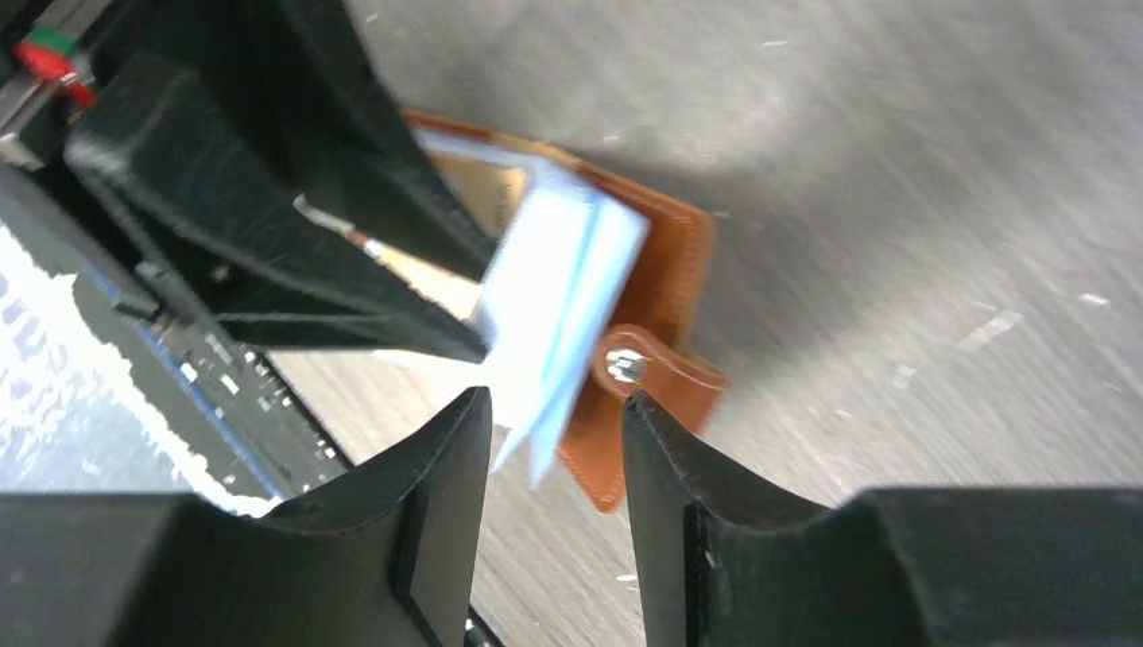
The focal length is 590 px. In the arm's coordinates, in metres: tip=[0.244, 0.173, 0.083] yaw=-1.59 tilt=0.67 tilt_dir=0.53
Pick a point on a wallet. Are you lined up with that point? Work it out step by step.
Wallet: pixel (644, 360)
Where the gripper would land if lowered vertically: (593, 361)
Gap right in the picture ≈ 0.018 m
Gap up in the picture ≈ 0.005 m
Picture right, in the arm's axes = (cos(yaw), sin(yaw)) = (cos(-1.59), sin(-1.59)) = (-0.019, -1.000)
Picture up, in the arm's axes = (-sin(yaw), cos(yaw)) = (1.000, -0.019)
Move = gap right × picture right + gap up × picture up = 0.018 × (-0.019, -1.000) + 0.005 × (1.000, -0.019) = (0.005, -0.018) m
Target = tip + move = (0.244, 0.173) + (0.005, -0.018) = (0.249, 0.155) m
Length of the move = √(0.005² + (-0.018)²) = 0.019 m
Lined up (within 0.02 m)? 0.019 < 0.02, so yes
